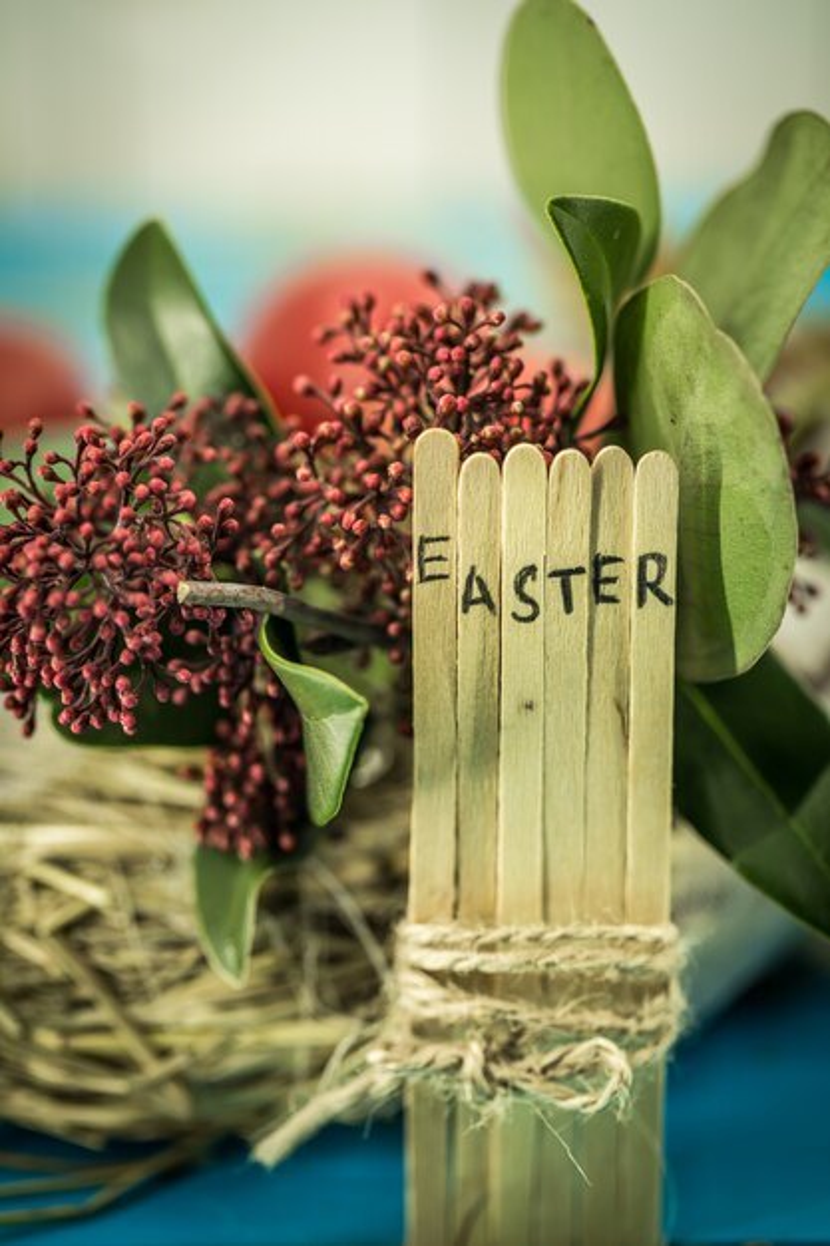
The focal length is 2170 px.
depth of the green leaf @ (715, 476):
10.7 in
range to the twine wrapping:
11.3 in
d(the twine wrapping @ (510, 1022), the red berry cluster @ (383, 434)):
3.1 in
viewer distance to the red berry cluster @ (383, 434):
11.3 in
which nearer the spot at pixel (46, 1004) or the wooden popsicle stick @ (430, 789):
the wooden popsicle stick @ (430, 789)
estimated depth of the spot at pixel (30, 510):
10.7 in
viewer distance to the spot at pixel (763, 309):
11.7 in
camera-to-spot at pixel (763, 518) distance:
10.5 in
